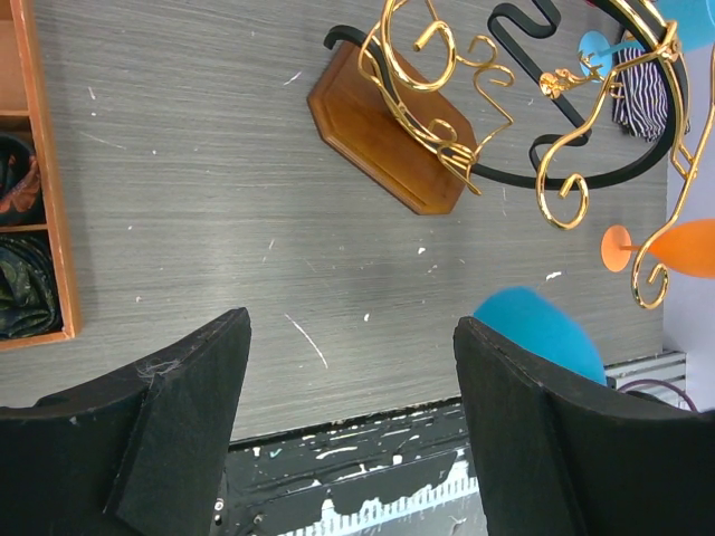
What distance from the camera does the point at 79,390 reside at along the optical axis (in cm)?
8.1

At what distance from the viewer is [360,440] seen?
20.07 inches

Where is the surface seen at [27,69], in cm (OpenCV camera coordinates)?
(-24.4, -14.8, 32.0)

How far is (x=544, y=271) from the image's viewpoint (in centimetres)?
62.9

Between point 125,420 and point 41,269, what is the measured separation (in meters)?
0.336

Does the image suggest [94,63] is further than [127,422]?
Yes

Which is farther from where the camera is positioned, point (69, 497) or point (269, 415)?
point (269, 415)

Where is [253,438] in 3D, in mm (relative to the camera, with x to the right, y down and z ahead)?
(-110, 177, 459)

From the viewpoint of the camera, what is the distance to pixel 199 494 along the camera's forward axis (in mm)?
103

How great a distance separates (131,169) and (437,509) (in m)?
0.532

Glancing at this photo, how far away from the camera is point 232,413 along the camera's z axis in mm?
132

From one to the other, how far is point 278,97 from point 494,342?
40.6 centimetres

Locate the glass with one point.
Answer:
[539, 333]

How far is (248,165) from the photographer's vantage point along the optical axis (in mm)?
440

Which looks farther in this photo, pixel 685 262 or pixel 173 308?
pixel 685 262

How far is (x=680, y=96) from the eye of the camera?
0.923 feet

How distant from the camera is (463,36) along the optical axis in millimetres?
547

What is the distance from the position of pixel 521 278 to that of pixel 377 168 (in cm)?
27.1
